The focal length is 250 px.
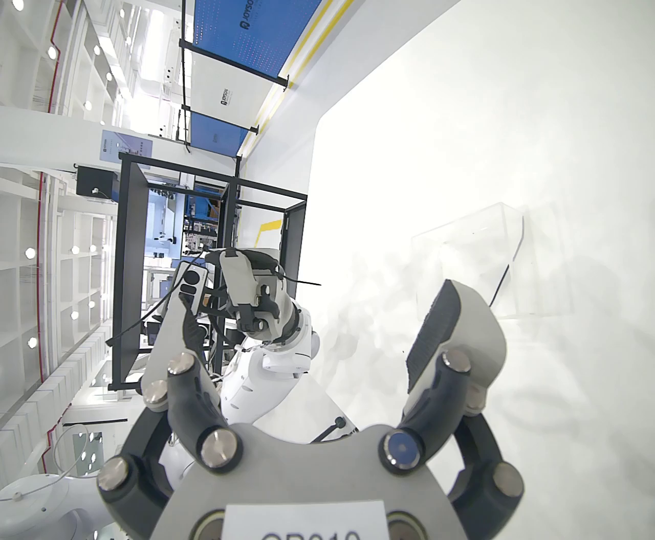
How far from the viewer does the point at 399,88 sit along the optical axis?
369 millimetres

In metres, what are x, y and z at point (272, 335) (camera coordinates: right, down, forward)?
(-0.048, 0.068, 0.254)

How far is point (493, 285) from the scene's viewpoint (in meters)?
0.231

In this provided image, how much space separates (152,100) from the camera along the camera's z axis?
4124mm

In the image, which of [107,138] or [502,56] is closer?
[502,56]

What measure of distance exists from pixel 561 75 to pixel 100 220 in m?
5.737

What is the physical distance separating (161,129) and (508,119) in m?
5.245

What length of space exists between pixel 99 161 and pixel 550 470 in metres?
3.781

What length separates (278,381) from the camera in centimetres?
36.5

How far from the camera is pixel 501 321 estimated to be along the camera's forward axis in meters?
0.222

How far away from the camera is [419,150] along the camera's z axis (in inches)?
12.76

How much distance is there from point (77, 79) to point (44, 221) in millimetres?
1997

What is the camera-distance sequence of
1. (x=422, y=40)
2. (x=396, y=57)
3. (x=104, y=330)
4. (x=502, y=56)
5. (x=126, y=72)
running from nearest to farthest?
(x=502, y=56) < (x=422, y=40) < (x=396, y=57) < (x=126, y=72) < (x=104, y=330)

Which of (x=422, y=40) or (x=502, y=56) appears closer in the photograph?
(x=502, y=56)

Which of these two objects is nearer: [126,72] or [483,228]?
[483,228]

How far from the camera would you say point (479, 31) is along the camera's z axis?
253mm

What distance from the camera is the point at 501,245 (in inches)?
8.91

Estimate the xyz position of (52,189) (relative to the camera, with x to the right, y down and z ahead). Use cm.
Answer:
(-366.0, -109.7, 316.3)

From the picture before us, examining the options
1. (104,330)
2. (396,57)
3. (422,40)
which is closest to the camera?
(422,40)

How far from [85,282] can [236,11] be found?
4661mm

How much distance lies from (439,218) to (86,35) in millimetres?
5365

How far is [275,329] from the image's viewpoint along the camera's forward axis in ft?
0.822

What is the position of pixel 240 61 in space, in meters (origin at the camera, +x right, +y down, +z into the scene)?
(-0.808, -2.127, 2.410)
